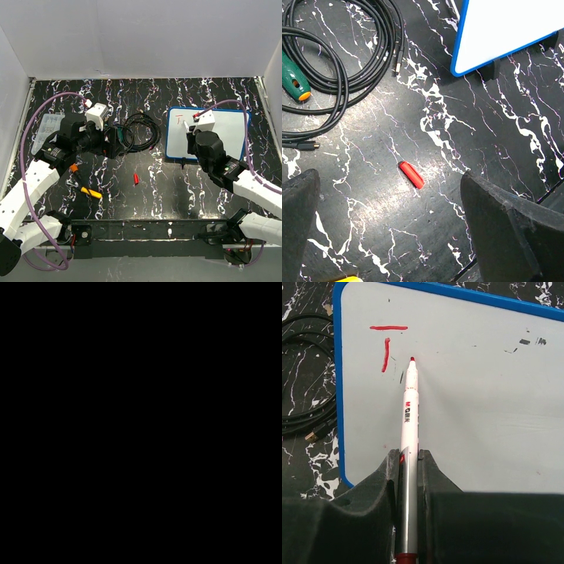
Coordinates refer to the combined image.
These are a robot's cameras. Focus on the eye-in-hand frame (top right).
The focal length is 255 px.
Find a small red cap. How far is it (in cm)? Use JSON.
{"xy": [411, 174], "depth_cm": 34.3}
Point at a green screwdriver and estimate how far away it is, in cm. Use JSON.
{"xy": [285, 69], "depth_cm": 29.3}
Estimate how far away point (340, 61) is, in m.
0.33
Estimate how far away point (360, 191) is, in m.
0.33
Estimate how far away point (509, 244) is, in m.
0.09
